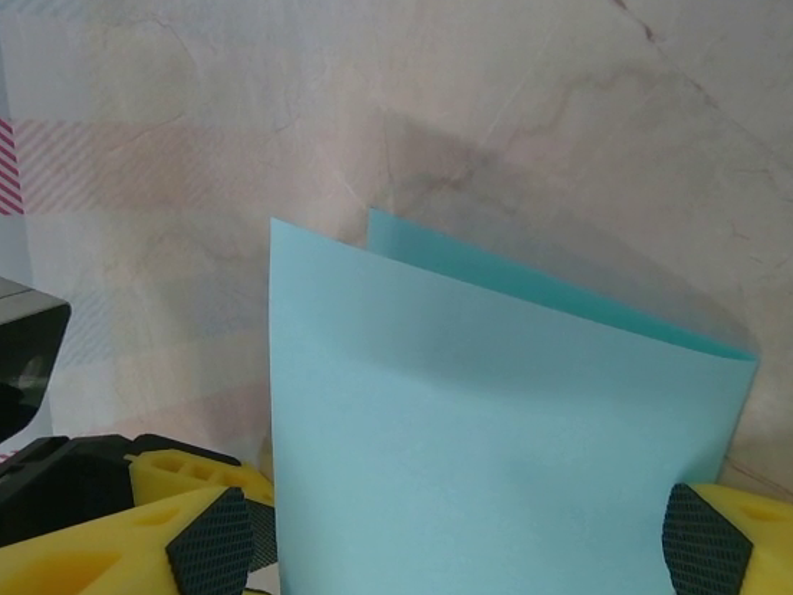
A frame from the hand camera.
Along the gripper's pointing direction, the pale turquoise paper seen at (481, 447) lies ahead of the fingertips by 0.022 m.
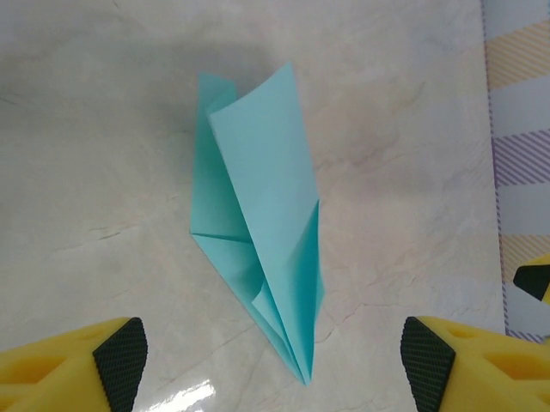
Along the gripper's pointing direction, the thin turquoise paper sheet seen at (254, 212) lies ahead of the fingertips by 0.083 m.
